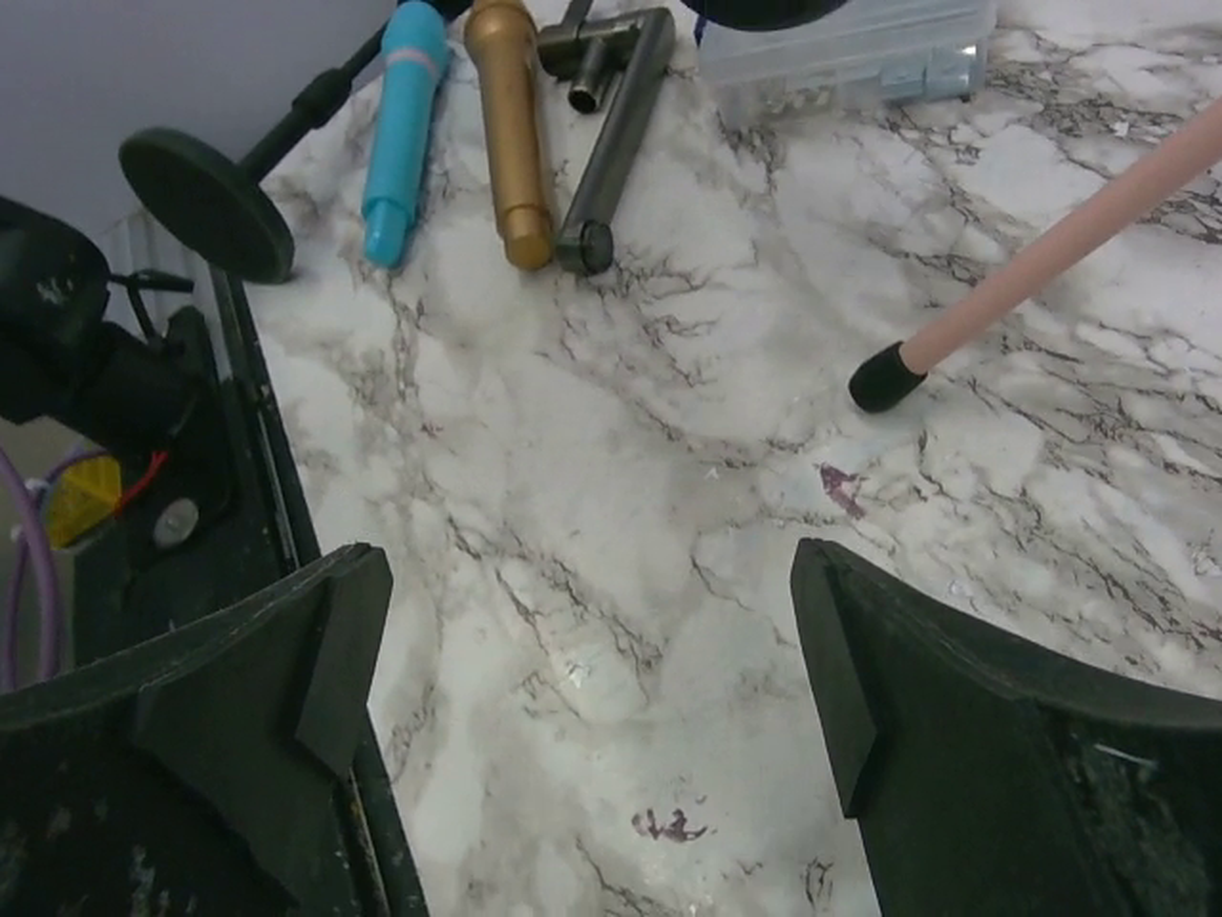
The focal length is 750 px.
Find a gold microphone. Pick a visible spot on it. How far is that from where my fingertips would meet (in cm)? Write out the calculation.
Where the fingertips would meet: pixel (587, 562), depth ≈ 14.9 cm
Gold microphone: pixel (506, 125), depth ≈ 42.5 cm
Forward = object depth − fingertip depth = 42.5 − 14.9 = 27.6 cm
Right of the fingertips ≈ -5.7 cm
Down from the fingertips ≈ -21.3 cm
Total distance = √(forward² + right² + down²) = √(27.6² + (-5.7)² + (-21.3)²) = 35.3 cm
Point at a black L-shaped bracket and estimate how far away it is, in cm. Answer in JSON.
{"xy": [611, 115], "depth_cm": 41.0}
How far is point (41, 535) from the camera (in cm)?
44.7
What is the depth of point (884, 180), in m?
0.345
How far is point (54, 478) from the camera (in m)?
0.477
